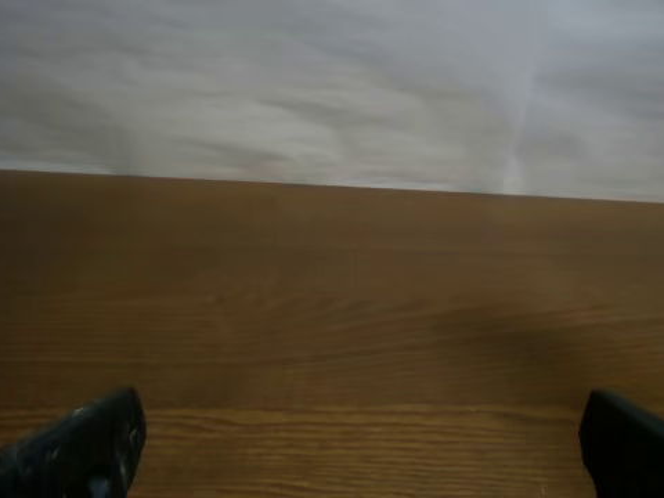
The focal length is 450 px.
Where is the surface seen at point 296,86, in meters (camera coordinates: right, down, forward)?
(-0.044, -0.207, 0.575)

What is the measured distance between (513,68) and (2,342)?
0.607 metres

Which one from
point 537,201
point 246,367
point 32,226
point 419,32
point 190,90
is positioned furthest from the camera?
point 537,201

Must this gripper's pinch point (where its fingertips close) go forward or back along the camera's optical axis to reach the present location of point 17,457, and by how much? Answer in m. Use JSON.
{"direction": "back", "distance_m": 0.024}

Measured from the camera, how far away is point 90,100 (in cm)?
58.2

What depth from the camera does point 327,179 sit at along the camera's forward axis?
0.640m

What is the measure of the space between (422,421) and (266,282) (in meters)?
0.199

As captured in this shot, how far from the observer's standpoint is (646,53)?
0.547 metres

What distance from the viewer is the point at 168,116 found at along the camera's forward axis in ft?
1.944

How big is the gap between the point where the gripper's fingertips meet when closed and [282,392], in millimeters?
241

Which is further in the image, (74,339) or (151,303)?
(151,303)

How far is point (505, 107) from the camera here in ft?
1.927

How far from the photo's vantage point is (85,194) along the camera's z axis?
0.578 m

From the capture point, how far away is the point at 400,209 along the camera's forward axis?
1.923 feet

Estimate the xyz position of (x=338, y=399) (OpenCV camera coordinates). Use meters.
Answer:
(0.005, 0.107, 0.320)

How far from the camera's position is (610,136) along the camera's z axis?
605 mm

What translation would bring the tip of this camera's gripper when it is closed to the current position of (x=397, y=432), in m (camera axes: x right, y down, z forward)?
(0.038, 0.087, 0.201)

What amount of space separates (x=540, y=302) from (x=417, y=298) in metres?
0.123

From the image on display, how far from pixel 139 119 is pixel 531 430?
1.860 ft

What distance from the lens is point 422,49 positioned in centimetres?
55.1

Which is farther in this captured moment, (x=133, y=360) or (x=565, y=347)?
(x=565, y=347)

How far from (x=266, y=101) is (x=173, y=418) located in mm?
414

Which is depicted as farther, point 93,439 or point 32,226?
point 32,226

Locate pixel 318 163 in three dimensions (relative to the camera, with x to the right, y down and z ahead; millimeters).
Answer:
(-17, -119, 629)

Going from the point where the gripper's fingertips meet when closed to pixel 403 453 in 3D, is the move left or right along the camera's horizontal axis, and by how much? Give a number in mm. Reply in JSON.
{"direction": "right", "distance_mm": 39}

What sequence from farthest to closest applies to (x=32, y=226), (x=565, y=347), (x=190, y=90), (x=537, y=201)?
(x=537, y=201), (x=190, y=90), (x=32, y=226), (x=565, y=347)

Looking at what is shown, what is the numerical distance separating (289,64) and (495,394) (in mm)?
447
